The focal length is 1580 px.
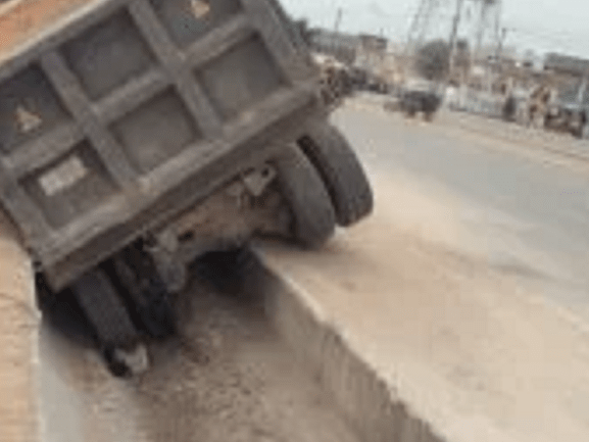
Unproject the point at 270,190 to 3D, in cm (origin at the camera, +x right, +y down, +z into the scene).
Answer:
(-18, -23, 1166)

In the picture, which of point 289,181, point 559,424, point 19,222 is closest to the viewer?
point 559,424

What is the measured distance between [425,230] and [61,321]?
6.37m

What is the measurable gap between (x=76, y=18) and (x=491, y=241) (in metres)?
8.16

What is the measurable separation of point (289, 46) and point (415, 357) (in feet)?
7.50

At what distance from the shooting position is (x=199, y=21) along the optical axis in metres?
10.0

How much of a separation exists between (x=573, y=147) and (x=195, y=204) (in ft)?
141

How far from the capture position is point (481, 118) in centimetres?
6808

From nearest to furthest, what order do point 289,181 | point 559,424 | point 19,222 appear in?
point 559,424
point 19,222
point 289,181

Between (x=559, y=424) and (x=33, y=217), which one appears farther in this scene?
(x=33, y=217)

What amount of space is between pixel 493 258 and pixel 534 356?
17.9ft

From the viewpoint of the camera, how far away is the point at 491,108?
248ft

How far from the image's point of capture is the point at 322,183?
1191 cm

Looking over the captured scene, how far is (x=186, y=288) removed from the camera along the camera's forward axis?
12290 millimetres

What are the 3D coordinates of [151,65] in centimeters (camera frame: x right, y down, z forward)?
(-90, -98, 993)

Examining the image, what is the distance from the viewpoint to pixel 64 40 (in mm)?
9737

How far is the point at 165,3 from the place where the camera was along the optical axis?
9.97 meters

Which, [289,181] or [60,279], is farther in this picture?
[289,181]

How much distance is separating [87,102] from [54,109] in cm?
22

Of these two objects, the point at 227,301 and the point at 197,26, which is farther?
the point at 227,301

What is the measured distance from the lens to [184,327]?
1148 centimetres

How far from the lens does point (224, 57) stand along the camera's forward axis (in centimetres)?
1007

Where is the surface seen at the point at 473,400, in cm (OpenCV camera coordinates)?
(94, 94, 833)
